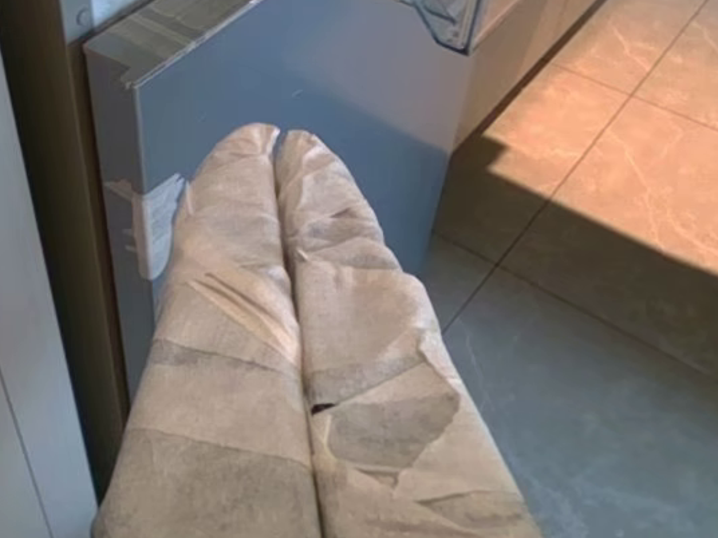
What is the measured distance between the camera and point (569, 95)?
1.739 m

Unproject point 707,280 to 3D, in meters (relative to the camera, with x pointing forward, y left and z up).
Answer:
(1.488, -0.533, -0.014)

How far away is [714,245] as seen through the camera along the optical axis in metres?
1.536

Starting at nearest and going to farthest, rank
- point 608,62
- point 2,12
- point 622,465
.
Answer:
1. point 2,12
2. point 622,465
3. point 608,62

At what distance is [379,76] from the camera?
82.8 cm

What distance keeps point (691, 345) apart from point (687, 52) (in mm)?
733

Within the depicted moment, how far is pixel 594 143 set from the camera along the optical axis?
1664mm

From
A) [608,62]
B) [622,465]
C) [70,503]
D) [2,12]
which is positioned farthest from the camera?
[608,62]

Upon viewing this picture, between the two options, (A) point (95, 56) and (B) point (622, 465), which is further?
(B) point (622, 465)

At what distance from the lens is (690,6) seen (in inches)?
77.68

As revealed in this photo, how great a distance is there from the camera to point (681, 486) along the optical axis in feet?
4.109

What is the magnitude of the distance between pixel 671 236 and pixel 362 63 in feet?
3.020

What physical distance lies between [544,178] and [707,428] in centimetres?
49.1

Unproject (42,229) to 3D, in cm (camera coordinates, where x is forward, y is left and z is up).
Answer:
(64.5, 24.7, 3.0)

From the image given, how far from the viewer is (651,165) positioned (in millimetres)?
1645

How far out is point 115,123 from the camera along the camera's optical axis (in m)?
0.533

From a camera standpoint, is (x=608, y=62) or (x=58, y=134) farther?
(x=608, y=62)

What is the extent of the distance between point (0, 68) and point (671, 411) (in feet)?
3.621

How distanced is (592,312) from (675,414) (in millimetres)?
187

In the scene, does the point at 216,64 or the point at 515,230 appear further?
the point at 515,230

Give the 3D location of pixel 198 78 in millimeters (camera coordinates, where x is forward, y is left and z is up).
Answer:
(554, 105, 125)

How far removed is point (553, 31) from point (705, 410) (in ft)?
2.453

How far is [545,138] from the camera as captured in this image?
165.5 cm
